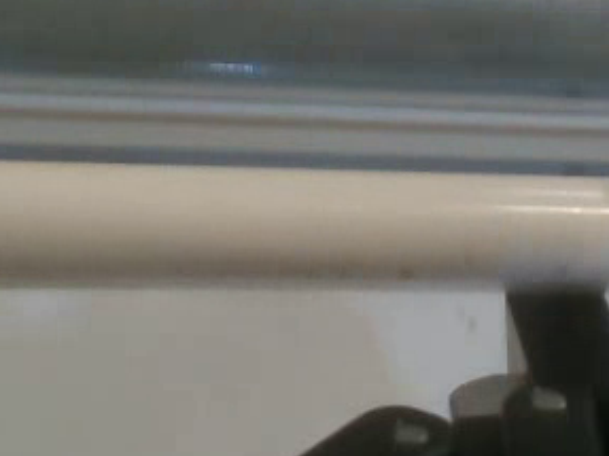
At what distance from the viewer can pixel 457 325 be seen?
44.4 cm

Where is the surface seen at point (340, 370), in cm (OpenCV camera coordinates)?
(1.2, 4.7, 42.6)

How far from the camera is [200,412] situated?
40.9 centimetres

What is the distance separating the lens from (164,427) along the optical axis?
1.325 feet

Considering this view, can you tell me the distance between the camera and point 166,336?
0.42 meters

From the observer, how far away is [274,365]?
1.387ft

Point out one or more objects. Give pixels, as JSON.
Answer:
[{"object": "handle", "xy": [179, 219]}]

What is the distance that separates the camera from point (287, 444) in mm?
407

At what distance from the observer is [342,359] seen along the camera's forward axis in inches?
16.87

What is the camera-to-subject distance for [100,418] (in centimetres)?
40.2
